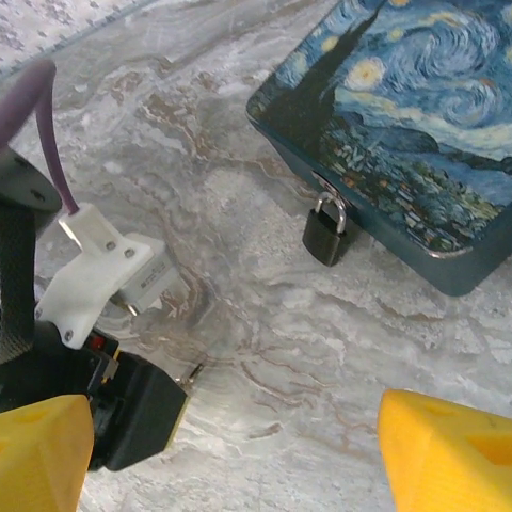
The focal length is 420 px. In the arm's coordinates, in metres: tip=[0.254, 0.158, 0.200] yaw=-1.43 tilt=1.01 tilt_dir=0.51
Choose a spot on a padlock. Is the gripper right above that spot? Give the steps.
Padlock: pixel (325, 232)
Spot straight below the gripper: (399, 441)
Gap right in the image ≈ -0.017 m
Gap up in the image ≈ 0.126 m
Image right, in the arm's axes = (cos(yaw), sin(yaw)) = (cos(-1.43), sin(-1.43)) = (0.140, -0.990)
Image up, in the arm's axes = (-sin(yaw), cos(yaw)) = (0.990, 0.140)
Move = gap right × image right + gap up × image up = -0.017 × (0.140, -0.990) + 0.126 × (0.990, 0.140) = (0.122, 0.034) m
Target = tip + move = (0.254, 0.158) + (0.122, 0.034) = (0.376, 0.192) m
Length of the move = √(0.122² + 0.034²) = 0.127 m
Lined up (within 0.02 m)? 0.127 ≥ 0.02, so no
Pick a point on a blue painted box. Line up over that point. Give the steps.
Blue painted box: pixel (432, 139)
Spot straight below the gripper: (399, 441)
Gap right in the image ≈ 0.057 m
Gap up in the image ≈ 0.134 m
Image right, in the arm's axes = (cos(yaw), sin(yaw)) = (cos(-1.43), sin(-1.43)) = (0.140, -0.990)
Image up, in the arm's axes = (-sin(yaw), cos(yaw)) = (0.990, 0.140)
Move = gap right × image right + gap up × image up = 0.057 × (0.140, -0.990) + 0.134 × (0.990, 0.140) = (0.141, -0.038) m
Target = tip + move = (0.254, 0.158) + (0.141, -0.038) = (0.395, 0.120) m
Length of the move = √(0.141² + (-0.038)²) = 0.146 m
Lined up to begin with (within 0.02 m)? 0.146 ≥ 0.02, so no
